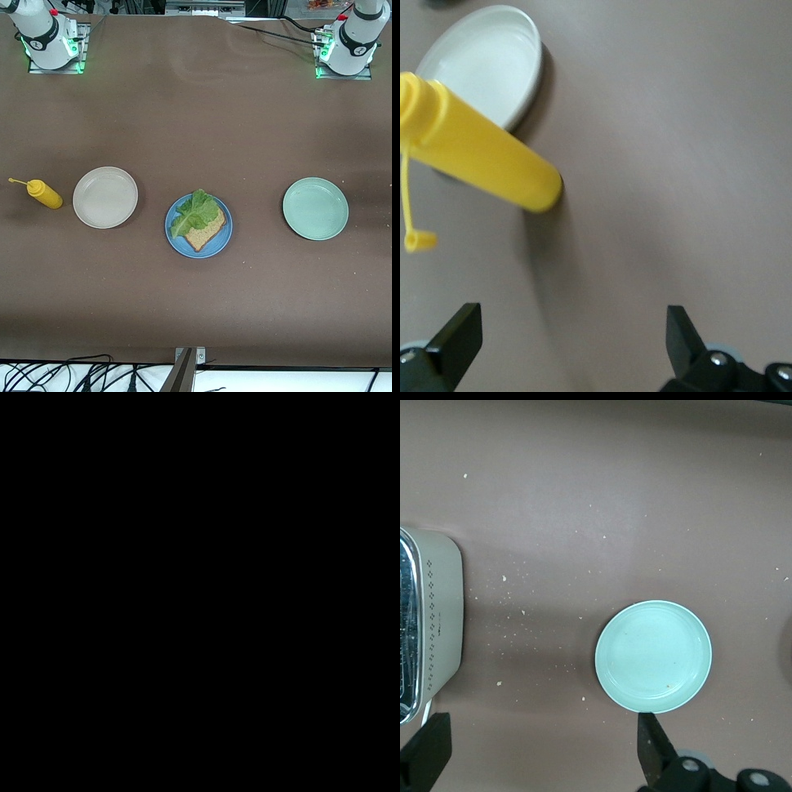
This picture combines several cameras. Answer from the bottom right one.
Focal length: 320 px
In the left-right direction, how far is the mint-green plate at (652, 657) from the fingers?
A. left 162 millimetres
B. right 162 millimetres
B
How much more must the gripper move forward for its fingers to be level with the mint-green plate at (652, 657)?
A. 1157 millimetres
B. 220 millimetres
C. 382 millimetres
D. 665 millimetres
C
